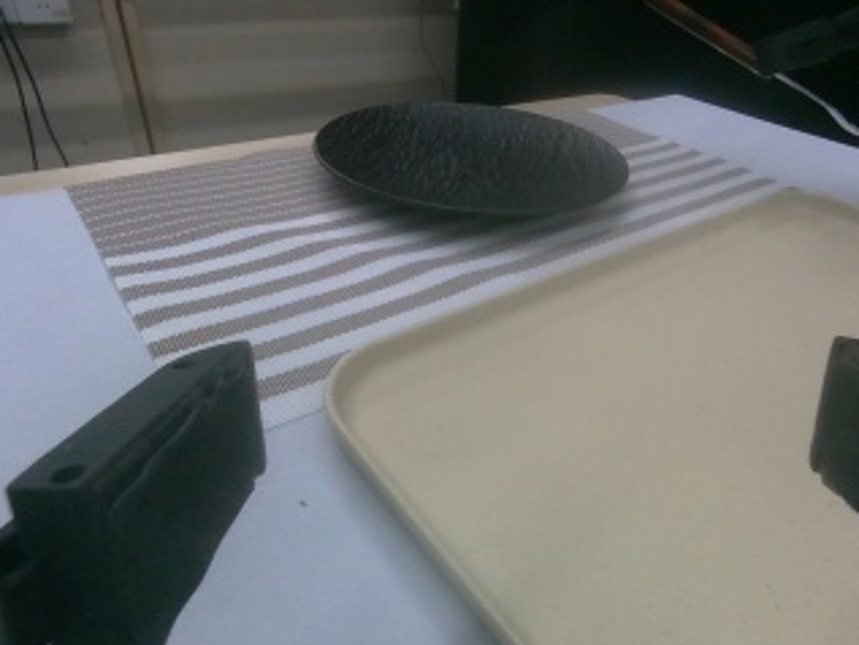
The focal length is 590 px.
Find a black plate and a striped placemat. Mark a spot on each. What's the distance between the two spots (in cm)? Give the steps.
Black plate: pixel (470, 158), depth: about 42.5 cm
Striped placemat: pixel (256, 256), depth: about 29.9 cm
Offset across the image: about 13.7 cm
Depth offset = 42.5 - 29.9 = 12.6 cm
Distance = sqrt(offset across the image^2 + depth offset^2) = sqrt(13.7^2 + 12.6^2) = 18.6 cm
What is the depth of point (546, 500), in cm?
18.6
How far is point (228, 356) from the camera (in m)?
0.08
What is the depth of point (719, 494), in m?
0.19
